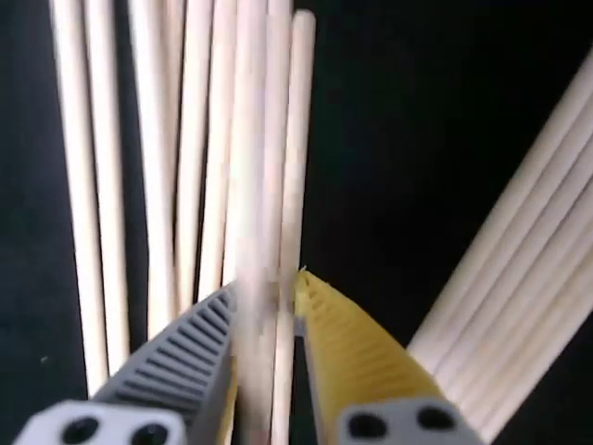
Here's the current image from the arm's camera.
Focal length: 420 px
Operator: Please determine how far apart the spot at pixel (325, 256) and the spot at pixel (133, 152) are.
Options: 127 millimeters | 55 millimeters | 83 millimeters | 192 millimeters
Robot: 55 millimeters
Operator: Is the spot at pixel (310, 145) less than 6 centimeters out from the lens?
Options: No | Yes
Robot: No
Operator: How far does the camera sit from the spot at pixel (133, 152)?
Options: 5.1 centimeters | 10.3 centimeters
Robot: 10.3 centimeters
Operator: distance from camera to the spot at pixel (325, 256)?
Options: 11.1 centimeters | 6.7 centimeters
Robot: 11.1 centimeters
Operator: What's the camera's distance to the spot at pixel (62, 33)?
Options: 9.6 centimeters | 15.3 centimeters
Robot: 9.6 centimeters
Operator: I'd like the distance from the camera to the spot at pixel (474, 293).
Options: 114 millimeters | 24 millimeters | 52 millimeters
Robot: 114 millimeters
